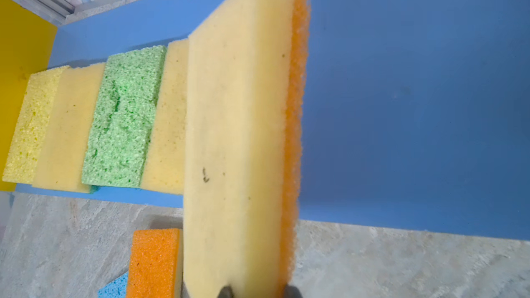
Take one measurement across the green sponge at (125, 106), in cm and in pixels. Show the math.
Actual size: about 11.4 cm
Edges: (108, 185), (139, 49)
Size in the image = sqrt((139 - 108)^2 + (185 - 49)^2) = 139 px
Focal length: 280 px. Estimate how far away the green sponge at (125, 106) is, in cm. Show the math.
Depth = focal length * actual size / size in the image = 280 * 11.4 / 139 = 23.0 cm
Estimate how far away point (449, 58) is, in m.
0.160
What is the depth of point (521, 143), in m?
0.137
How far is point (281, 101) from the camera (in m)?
0.082
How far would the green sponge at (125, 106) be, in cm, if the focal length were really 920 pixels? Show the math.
Depth = focal length * actual size / size in the image = 920 * 11.4 / 139 = 75.5 cm
